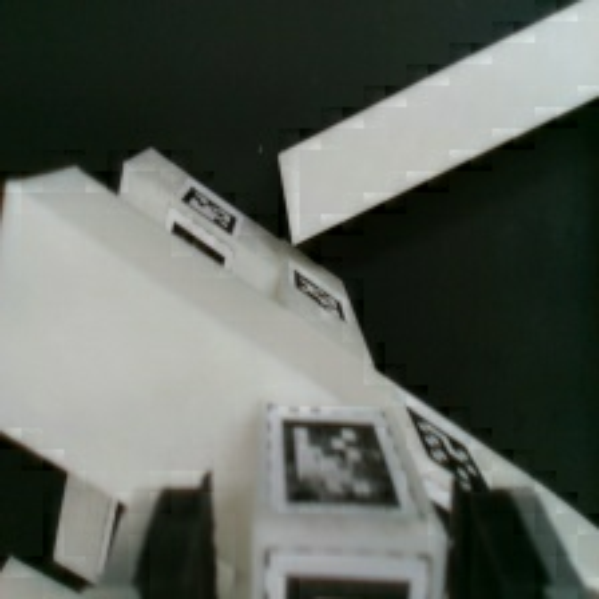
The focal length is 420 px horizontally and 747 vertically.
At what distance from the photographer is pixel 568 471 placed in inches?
8.03

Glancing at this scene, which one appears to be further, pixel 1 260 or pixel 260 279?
pixel 260 279

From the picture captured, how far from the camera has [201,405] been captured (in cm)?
9.8

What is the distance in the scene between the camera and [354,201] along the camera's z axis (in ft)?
0.515

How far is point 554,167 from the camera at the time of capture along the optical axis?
18.7 cm

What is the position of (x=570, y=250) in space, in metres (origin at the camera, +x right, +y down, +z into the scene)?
(0.120, -0.011, 0.191)

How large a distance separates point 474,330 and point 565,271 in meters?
0.043

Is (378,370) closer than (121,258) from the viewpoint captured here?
No

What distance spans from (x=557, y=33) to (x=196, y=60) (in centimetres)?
13.9

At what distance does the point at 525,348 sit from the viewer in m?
0.196

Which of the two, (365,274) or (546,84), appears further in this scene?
(365,274)

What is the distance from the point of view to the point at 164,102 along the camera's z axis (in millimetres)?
182

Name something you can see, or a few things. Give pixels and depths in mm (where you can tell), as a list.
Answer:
- upright tagged chair post (338,461)
- broad flat panel (121,322): 95 mm

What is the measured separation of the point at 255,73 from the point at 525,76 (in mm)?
105

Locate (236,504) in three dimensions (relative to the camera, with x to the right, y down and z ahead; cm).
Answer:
(-1.5, 2.7, 9.7)

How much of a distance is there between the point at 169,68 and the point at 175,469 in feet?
0.386

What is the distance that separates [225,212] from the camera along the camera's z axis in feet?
0.574

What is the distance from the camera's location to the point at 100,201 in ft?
0.318
